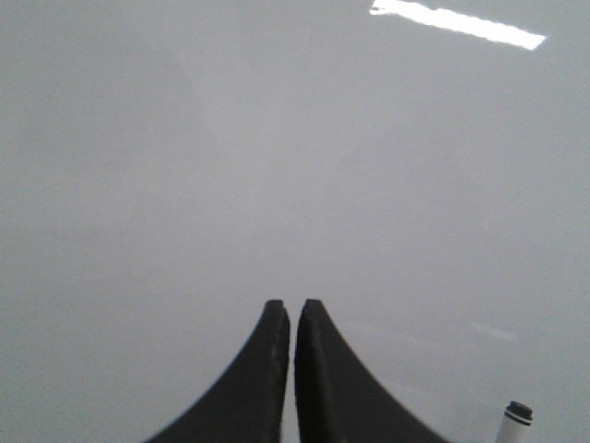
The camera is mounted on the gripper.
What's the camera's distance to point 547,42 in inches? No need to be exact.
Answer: 13in
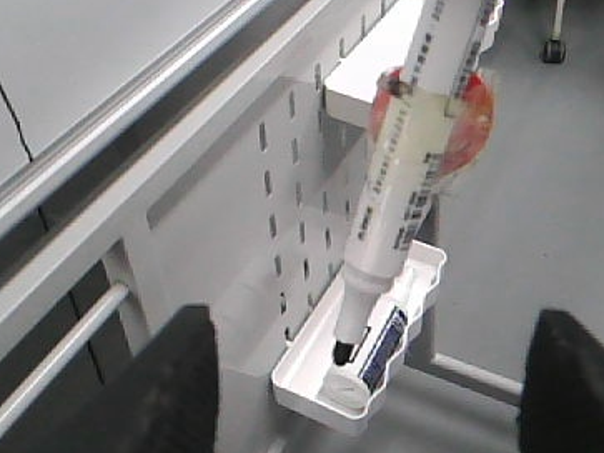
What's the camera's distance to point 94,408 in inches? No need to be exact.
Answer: 3in
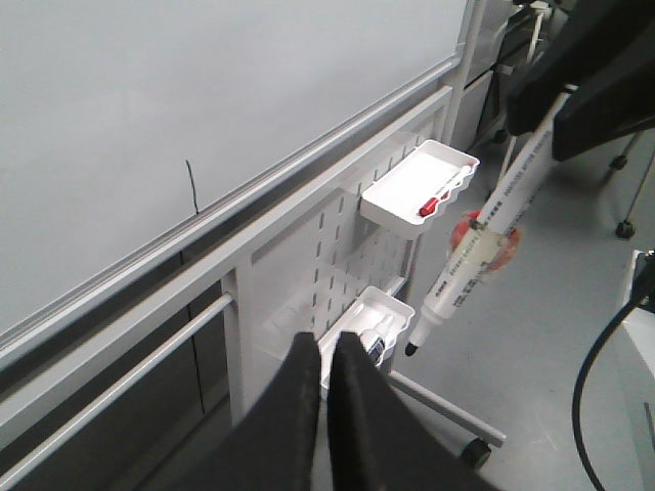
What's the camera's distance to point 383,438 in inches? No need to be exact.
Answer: 3in
